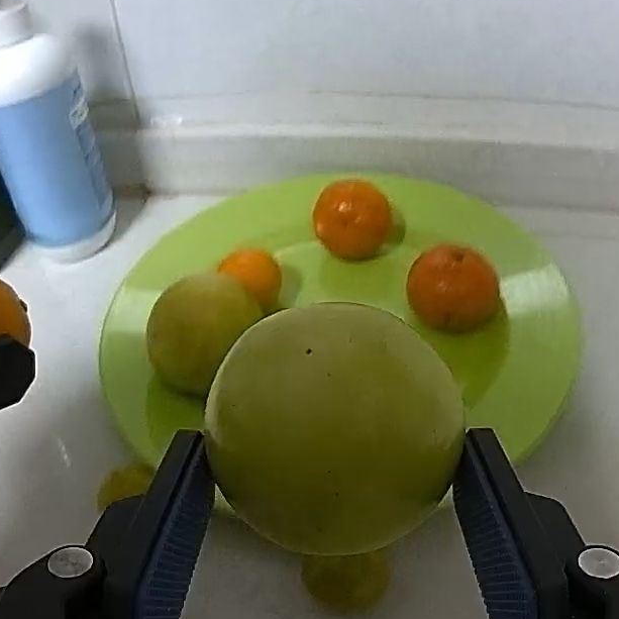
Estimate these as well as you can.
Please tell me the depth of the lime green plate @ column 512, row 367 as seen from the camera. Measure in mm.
257 mm
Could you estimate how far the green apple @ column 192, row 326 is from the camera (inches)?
9.6 in
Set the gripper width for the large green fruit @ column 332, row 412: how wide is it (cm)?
4.7 cm
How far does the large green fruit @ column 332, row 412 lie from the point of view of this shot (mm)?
101 mm
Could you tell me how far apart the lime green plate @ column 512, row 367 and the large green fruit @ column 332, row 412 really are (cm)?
17.5 cm
